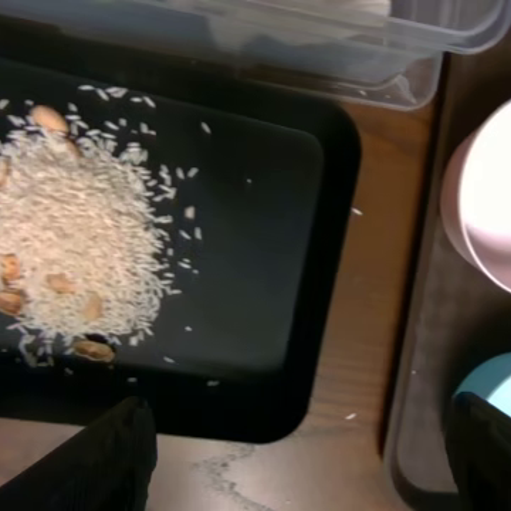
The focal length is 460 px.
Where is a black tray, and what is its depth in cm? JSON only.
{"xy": [266, 193], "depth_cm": 27.6}
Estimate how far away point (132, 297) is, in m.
0.266
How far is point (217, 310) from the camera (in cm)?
27.7
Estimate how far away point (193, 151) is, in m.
0.265
